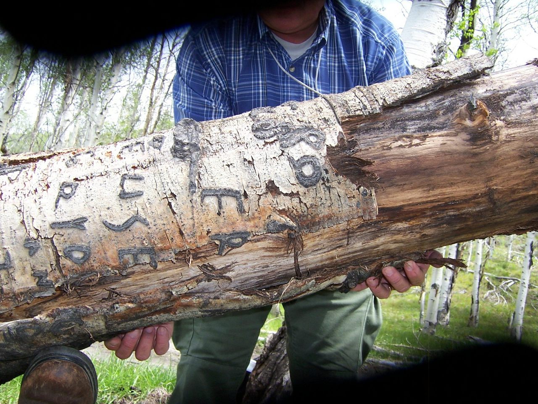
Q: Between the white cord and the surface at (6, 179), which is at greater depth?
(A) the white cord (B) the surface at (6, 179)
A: (A) the white cord
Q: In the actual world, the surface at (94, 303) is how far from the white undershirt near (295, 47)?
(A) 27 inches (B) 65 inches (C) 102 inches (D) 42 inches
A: (A) 27 inches
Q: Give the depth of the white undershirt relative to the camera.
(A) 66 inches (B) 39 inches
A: (B) 39 inches
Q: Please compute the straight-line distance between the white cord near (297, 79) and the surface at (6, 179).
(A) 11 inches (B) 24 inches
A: (B) 24 inches
